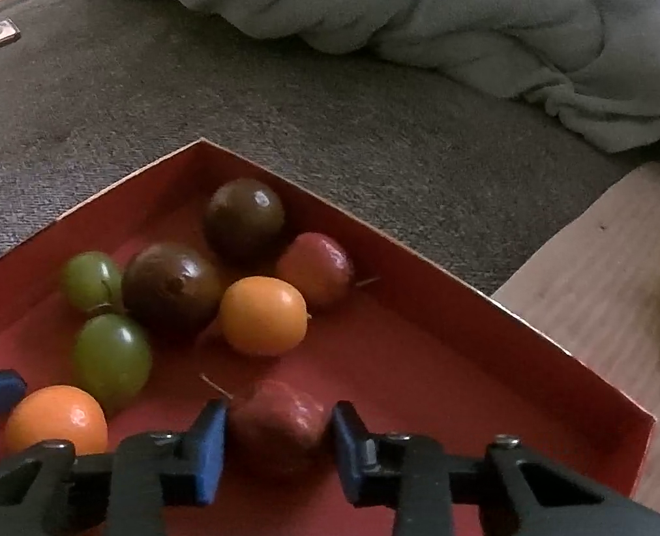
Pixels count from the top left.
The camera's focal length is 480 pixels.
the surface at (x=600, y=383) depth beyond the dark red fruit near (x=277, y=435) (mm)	26
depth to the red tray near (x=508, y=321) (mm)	166
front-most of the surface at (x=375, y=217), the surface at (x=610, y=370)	surface at (x=610, y=370)
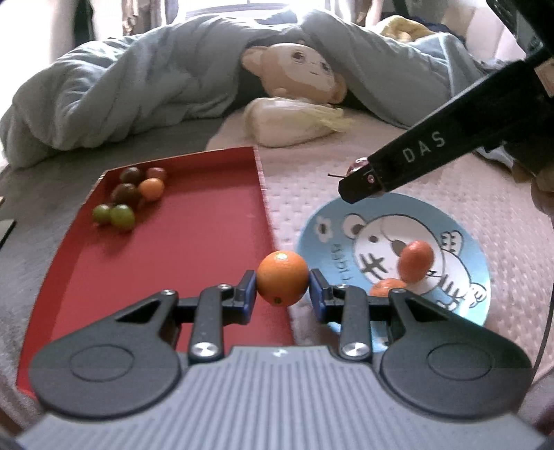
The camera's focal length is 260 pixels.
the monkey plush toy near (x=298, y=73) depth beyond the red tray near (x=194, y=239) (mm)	191
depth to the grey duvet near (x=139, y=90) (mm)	410
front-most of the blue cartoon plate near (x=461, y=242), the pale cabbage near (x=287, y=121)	blue cartoon plate
